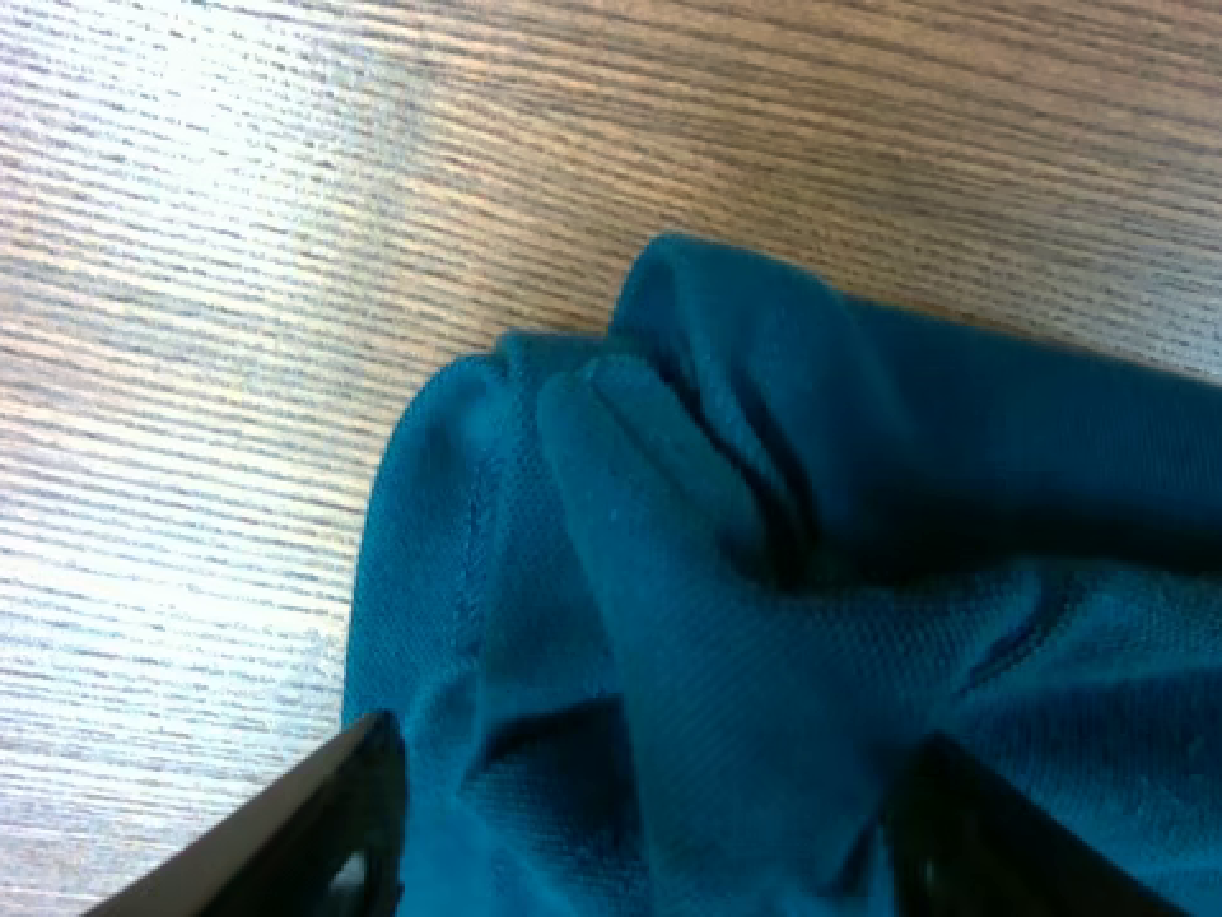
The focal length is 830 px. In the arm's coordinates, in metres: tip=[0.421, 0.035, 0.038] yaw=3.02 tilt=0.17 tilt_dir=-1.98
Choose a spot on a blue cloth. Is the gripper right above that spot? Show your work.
Blue cloth: at (793, 526)
Going straight down, the gripper lands at: (638, 696)
Gap right in the picture ≈ 0.023 m
Gap up in the picture ≈ 0.016 m
Picture right, in the arm's axes = (cos(yaw), sin(yaw)) = (cos(3.02), sin(3.02)) = (-0.993, 0.121)
Picture up, in the arm's axes = (-sin(yaw), cos(yaw)) = (-0.121, -0.993)
Move = gap right × picture right + gap up × picture up = 0.023 × (-0.993, 0.121) + 0.016 × (-0.121, -0.993) = (-0.025, -0.013) m
Goal = tip + move = (0.421, 0.035) + (-0.025, -0.013) = (0.396, 0.022) m
Length of the move = √((-0.025)² + (-0.013)²) = 0.028 m
Lined up (within 0.02 m)? 0.028 ≥ 0.02, so no
